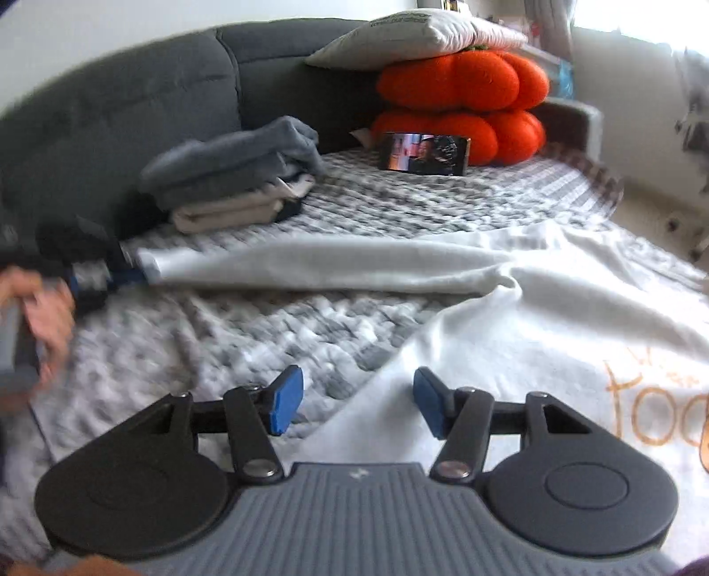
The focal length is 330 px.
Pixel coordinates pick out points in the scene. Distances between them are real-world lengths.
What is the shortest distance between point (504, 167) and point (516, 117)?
0.120 meters

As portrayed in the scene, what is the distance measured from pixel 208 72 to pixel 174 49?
11.7cm

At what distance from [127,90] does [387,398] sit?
0.729 m

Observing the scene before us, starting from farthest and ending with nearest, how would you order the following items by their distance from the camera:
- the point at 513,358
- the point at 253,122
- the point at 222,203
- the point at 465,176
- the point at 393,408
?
the point at 253,122, the point at 465,176, the point at 222,203, the point at 513,358, the point at 393,408

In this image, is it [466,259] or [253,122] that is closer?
[466,259]

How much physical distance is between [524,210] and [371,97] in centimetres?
55.7

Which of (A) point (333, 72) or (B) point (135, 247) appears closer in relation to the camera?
(B) point (135, 247)

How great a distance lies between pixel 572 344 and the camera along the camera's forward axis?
173 mm

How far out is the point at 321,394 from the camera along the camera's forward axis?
0.171 m

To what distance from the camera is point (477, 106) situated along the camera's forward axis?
1.649 ft

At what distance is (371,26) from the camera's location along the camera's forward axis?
0.491 meters

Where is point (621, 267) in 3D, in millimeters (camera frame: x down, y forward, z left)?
(-24, 228, -242)

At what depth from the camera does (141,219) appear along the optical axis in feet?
1.627

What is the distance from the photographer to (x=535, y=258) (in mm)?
232

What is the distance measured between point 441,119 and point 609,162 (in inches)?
73.25

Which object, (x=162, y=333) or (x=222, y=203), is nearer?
(x=162, y=333)

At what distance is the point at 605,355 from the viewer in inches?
6.32

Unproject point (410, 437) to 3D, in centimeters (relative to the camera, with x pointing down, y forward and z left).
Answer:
(5.8, 12.4, -2.2)

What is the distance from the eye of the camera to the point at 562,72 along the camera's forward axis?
1.205m

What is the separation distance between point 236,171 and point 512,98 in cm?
48.5

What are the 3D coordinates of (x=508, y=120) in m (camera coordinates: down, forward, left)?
(-0.329, 0.514, -0.290)

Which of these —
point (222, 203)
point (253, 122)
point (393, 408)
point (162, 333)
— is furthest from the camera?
point (253, 122)

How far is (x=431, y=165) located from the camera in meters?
0.520
